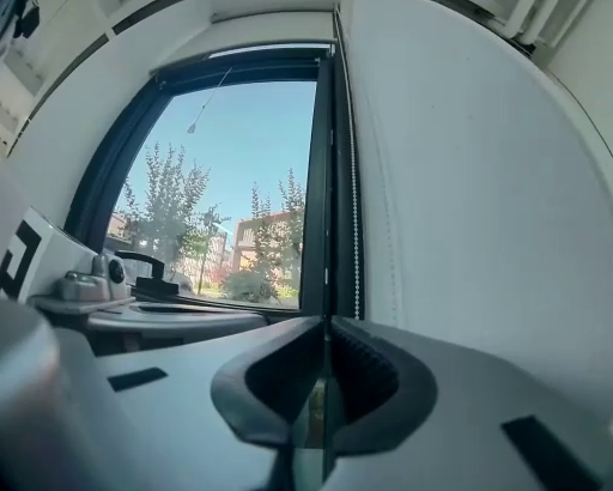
Can you measure the point at 360,181 to the point at 216,352, in centimetres?
=> The point at 216,352 lies at a distance from the point at 360,181 of about 26.8 cm.
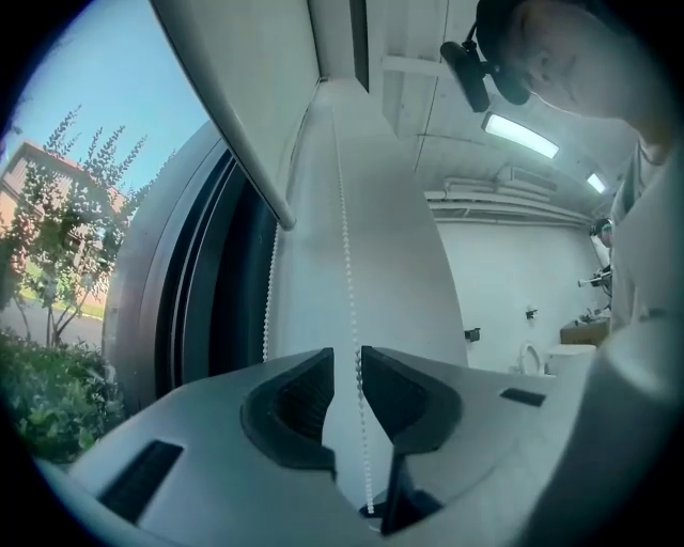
Can you measure the point at 352,288 to the point at 268,234, in centimetres?
=> The point at 268,234 lies at a distance from the point at 352,288 of about 12.7 cm.
